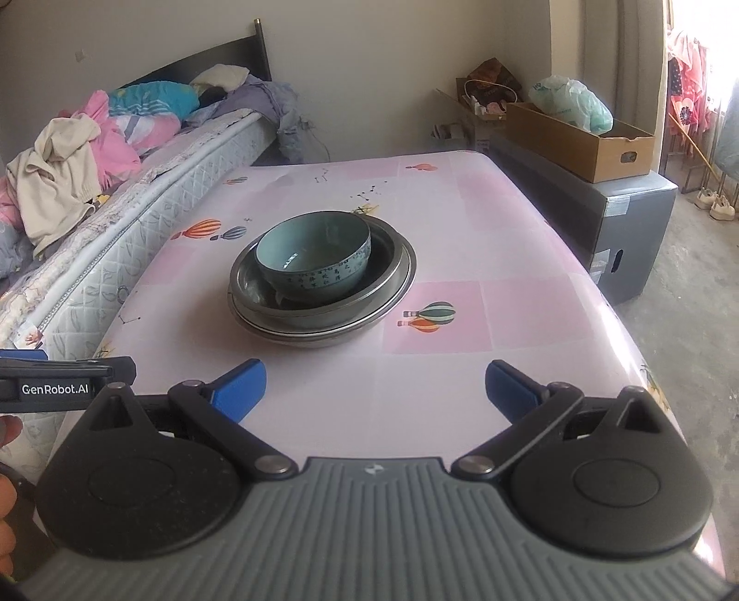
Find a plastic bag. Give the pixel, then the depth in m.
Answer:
(573,104), 0.760 m

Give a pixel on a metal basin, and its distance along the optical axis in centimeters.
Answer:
[393, 273], 30.3 centimeters

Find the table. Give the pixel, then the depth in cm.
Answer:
[462, 402], 25.4 cm

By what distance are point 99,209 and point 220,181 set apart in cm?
39.7

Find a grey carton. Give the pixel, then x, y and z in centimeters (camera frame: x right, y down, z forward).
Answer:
(614,230), at (60.0, -12.8, 70.3)

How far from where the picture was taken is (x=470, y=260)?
1.280 feet

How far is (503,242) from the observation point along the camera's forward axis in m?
0.412

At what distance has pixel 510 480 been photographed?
51mm

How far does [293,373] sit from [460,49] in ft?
6.330

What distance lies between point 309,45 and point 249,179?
1396 mm

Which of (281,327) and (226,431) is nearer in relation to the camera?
(226,431)

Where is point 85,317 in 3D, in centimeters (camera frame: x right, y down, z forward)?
(-61.5, 7.6, 54.3)

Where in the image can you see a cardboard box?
(587, 143)

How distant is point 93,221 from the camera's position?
0.589 meters

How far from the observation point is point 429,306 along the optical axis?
13.47 inches

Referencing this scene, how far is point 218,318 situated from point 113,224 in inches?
21.46

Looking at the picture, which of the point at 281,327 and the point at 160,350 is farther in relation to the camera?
the point at 160,350

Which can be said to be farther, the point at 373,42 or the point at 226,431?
the point at 373,42

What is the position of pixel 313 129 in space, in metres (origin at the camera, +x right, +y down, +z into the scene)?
(-0.356, -0.908, 1.894)

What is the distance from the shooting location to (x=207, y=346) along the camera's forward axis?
0.333m

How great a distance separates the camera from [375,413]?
25.6 cm

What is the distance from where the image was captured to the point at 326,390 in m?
0.278
